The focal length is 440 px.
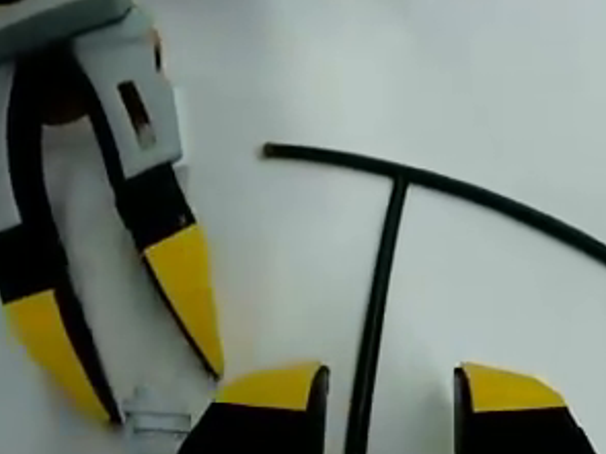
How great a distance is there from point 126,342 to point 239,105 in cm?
14.1

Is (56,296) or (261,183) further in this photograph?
(261,183)

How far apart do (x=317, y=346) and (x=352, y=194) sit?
7.1 cm

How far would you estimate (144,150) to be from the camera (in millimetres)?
141

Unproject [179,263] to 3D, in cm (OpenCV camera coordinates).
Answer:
(-4.0, 1.3, 13.9)

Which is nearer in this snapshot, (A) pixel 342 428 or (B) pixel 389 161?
(A) pixel 342 428

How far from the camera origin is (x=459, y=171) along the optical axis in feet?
0.627

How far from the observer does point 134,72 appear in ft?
0.469

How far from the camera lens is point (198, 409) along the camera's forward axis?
0.468 feet

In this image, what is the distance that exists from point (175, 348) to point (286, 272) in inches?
2.10

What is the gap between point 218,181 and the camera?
0.668ft

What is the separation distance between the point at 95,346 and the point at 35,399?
39mm

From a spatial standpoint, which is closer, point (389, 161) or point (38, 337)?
point (38, 337)

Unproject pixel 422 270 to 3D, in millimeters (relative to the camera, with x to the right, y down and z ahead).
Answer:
(46, 18, 165)

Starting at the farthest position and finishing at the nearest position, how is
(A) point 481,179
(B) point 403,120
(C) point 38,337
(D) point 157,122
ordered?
(B) point 403,120, (A) point 481,179, (D) point 157,122, (C) point 38,337

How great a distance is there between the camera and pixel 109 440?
137mm

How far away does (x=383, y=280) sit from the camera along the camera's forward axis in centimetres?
16.3

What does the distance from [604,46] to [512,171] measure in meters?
0.169

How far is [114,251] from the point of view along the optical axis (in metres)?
0.186

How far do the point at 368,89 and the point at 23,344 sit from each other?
0.684ft

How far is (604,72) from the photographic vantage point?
0.735 ft

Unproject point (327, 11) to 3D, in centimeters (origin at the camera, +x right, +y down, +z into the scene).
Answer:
(1.5, -15.7, 29.2)

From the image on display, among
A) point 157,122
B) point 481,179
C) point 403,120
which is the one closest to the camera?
point 157,122
